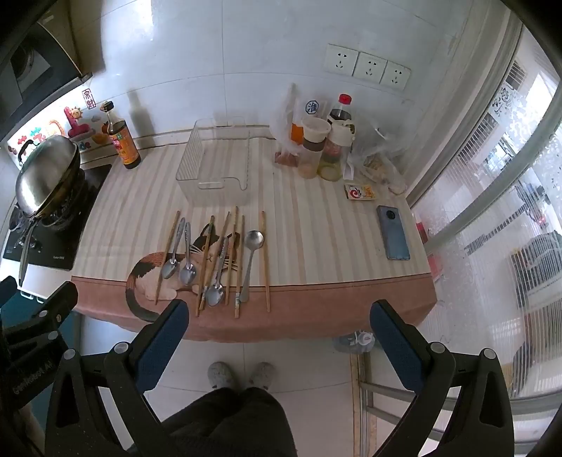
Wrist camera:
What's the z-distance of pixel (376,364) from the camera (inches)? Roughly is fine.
36 inches
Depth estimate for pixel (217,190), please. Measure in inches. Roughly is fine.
18 inches
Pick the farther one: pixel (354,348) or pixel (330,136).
pixel (354,348)
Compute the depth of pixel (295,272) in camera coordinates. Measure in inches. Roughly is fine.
18 inches
